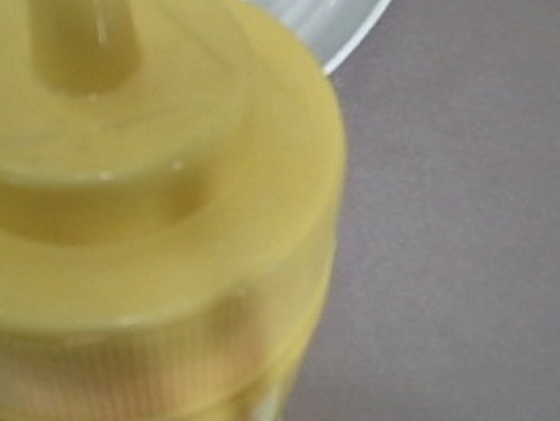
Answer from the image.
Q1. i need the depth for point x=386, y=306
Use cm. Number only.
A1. 28.2

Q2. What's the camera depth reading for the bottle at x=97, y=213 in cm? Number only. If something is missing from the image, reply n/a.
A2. 7.8

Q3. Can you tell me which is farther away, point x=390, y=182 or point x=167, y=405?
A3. point x=390, y=182

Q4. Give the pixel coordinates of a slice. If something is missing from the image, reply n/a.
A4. n/a

